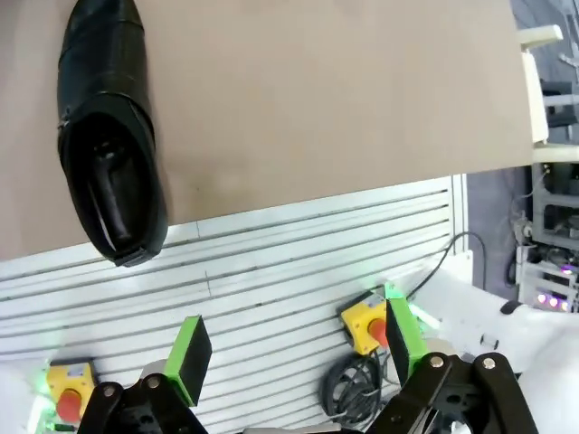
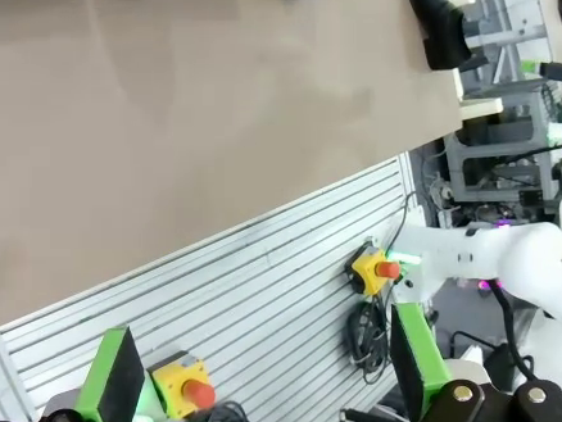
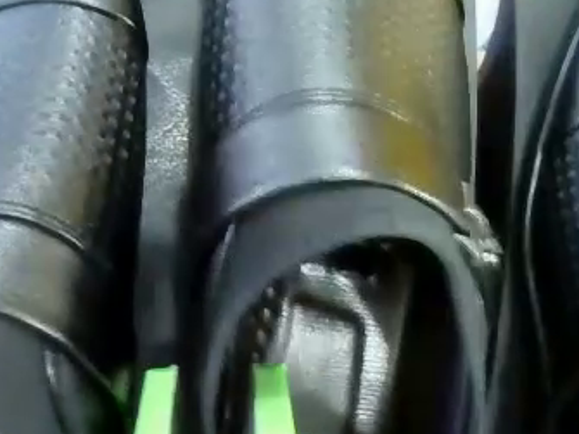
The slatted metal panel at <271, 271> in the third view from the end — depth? 19.5 in
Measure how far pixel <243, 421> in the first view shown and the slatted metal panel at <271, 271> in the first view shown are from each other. 11.8 in
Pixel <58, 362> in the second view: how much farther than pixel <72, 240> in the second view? 4.4 in
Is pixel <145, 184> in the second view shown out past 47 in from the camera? no
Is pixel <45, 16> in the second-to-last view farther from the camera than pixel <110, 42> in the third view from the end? yes
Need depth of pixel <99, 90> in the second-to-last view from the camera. 18.9 in
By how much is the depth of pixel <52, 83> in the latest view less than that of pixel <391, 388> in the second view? 38.9 in
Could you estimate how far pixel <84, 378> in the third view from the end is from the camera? 14.4 in
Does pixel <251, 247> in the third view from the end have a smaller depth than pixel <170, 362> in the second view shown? yes
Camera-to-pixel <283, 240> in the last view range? 4.8 in
